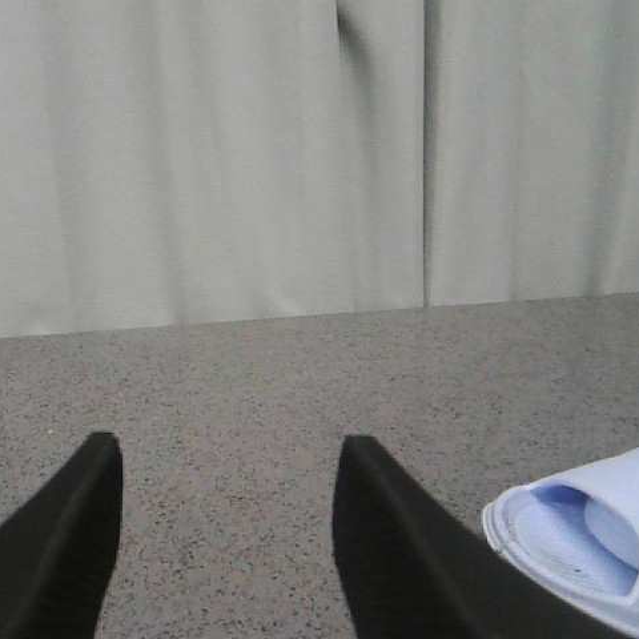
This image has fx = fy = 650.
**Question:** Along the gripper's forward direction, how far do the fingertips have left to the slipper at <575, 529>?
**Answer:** 159 millimetres

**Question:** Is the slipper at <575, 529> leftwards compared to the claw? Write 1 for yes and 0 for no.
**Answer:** 0

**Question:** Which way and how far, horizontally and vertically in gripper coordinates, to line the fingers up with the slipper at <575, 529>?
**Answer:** 168 millimetres to the right; 146 millimetres down

